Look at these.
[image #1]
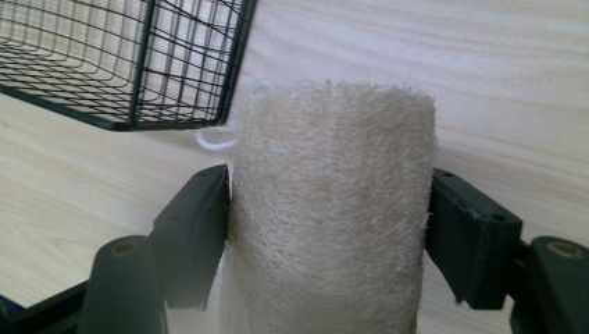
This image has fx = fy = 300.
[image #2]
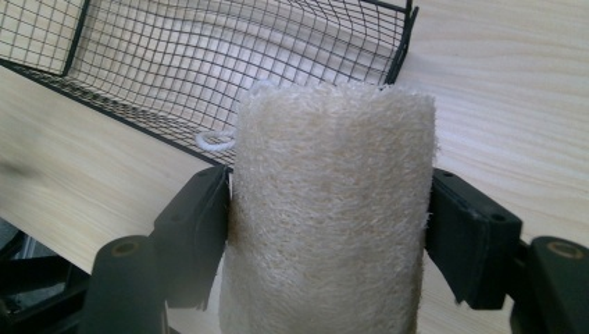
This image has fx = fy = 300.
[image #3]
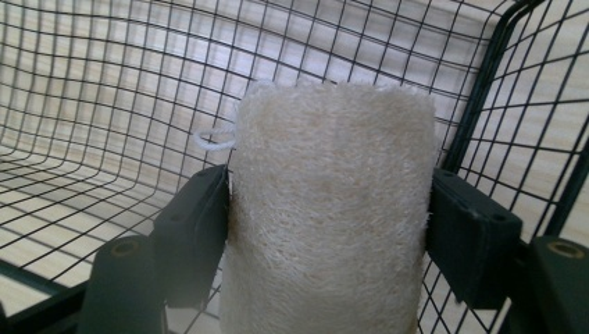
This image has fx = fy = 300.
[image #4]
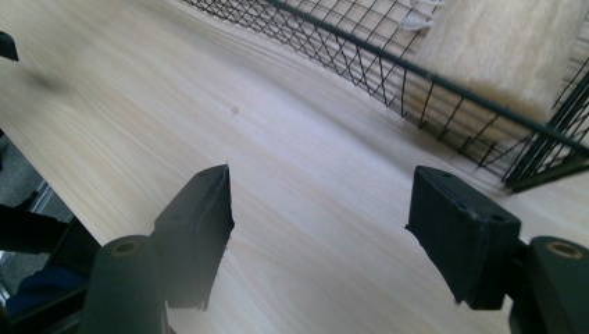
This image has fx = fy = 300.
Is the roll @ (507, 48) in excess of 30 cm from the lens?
no

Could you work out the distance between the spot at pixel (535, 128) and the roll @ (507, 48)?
3.6 cm

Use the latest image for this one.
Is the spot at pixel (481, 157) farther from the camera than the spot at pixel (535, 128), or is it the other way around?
the spot at pixel (481, 157)

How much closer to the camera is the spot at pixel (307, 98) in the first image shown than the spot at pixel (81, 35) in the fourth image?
24.7 cm

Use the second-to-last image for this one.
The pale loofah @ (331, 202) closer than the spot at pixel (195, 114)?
yes

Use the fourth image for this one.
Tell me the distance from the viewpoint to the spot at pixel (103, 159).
26.6 cm

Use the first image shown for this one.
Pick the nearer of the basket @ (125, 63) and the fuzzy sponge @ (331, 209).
the fuzzy sponge

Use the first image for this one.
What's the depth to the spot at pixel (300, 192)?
7.0 cm

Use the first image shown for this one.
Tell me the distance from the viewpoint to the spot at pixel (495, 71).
14.1 cm

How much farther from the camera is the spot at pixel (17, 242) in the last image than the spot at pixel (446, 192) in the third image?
35.8 cm

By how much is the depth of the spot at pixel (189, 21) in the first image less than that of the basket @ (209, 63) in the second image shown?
13.2 cm

